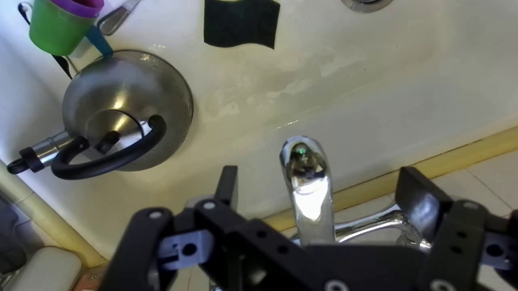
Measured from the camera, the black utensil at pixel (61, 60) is 0.484 m away.
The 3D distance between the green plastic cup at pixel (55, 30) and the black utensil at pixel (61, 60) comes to 0.081 m.
